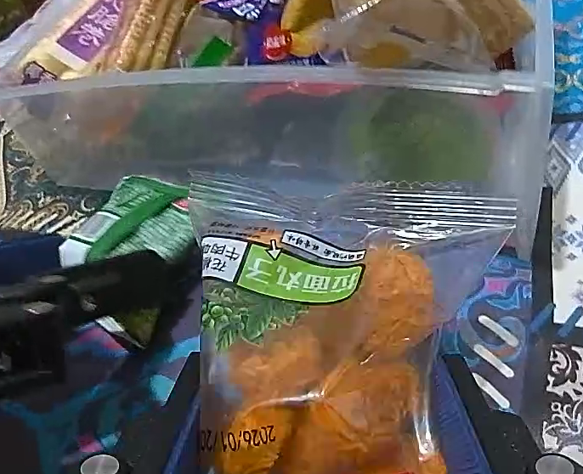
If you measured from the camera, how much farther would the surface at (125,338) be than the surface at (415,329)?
roughly 6.5 cm
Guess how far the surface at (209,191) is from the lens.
roughly 13.8 cm
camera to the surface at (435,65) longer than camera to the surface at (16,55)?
no
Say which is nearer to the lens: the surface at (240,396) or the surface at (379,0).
the surface at (240,396)
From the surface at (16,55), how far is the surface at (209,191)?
roughly 18.2 cm
